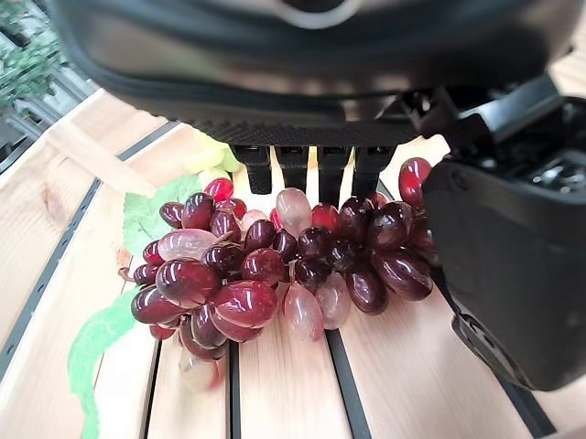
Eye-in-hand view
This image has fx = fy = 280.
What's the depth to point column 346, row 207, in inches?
5.7 inches.
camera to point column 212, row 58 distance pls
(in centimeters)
4.7 centimeters.
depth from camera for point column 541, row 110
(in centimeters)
4.7 centimeters.
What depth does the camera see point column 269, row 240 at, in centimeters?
15.3 centimeters.
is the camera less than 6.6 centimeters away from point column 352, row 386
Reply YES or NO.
NO.
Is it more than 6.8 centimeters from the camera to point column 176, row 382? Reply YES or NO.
YES.
